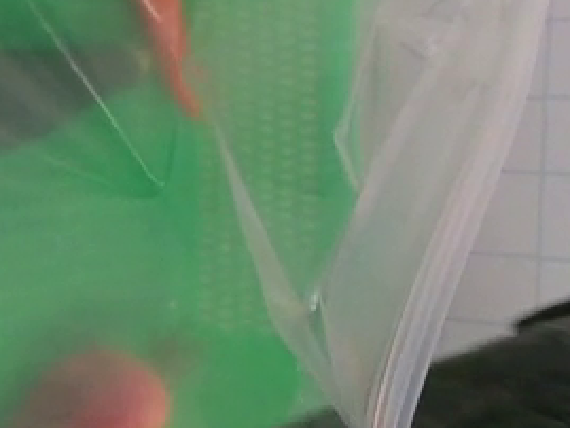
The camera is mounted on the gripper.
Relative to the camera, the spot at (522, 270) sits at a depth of 74.7 cm.
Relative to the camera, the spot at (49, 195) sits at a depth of 36.1 cm.
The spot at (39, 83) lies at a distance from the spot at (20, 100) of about 1.2 cm.
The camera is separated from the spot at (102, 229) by 37.6 cm.
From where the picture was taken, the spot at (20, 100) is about 35.3 cm away.
